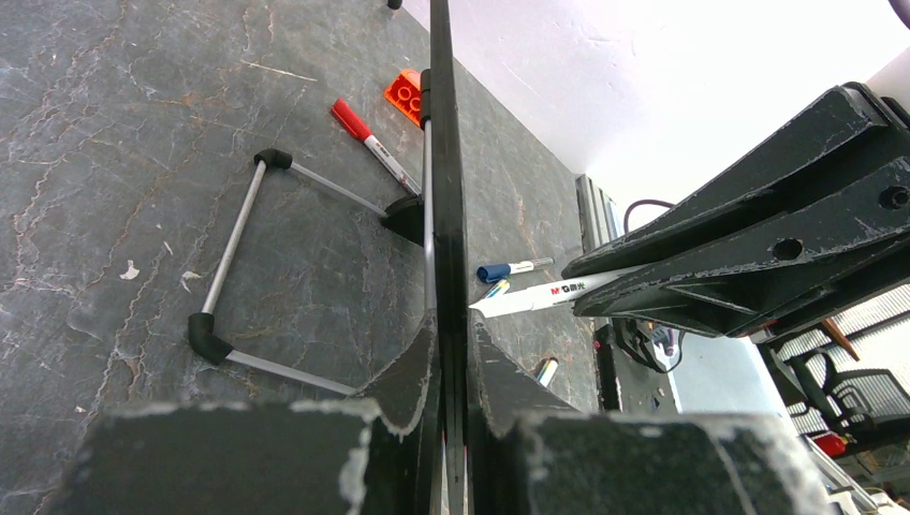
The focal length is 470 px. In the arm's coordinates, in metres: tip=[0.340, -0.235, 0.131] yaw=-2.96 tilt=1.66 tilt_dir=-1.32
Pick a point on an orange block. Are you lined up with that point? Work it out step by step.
Orange block: at (402, 93)
Spot straight below the gripper: (293, 449)
Gap right in the image ≈ 0.010 m
Gap up in the image ≈ 0.367 m
Image right, in the arm's axes = (cos(yaw), sin(yaw)) = (cos(-2.96), sin(-2.96)) = (-0.984, -0.181)
Image up, in the arm's axes = (-sin(yaw), cos(yaw)) = (0.181, -0.984)
Move = gap right × image right + gap up × image up = 0.010 × (-0.984, -0.181) + 0.367 × (0.181, -0.984) = (0.057, -0.363) m
Target = tip + move = (0.340, -0.235) + (0.057, -0.363) = (0.397, -0.598) m
Length of the move = √(0.057² + (-0.363)²) = 0.367 m
Lined up (within 0.02 m)? 0.367 ≥ 0.02, so no
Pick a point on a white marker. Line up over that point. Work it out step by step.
White marker: at (544, 295)
Spot straight below the gripper: (293, 449)
Gap right in the image ≈ 0.047 m
Gap up in the image ≈ 0.036 m
Image right, in the arm's axes = (cos(yaw), sin(yaw)) = (cos(-2.96), sin(-2.96)) = (-0.984, -0.181)
Image up, in the arm's axes = (-sin(yaw), cos(yaw)) = (0.181, -0.984)
Move = gap right × image right + gap up × image up = 0.047 × (-0.984, -0.181) + 0.036 × (0.181, -0.984) = (-0.040, -0.044) m
Target = tip + move = (0.340, -0.235) + (-0.040, -0.044) = (0.300, -0.279) m
Length of the move = √((-0.040)² + (-0.044)²) = 0.059 m
Already lined up (within 0.02 m)? 0.059 ≥ 0.02, so no
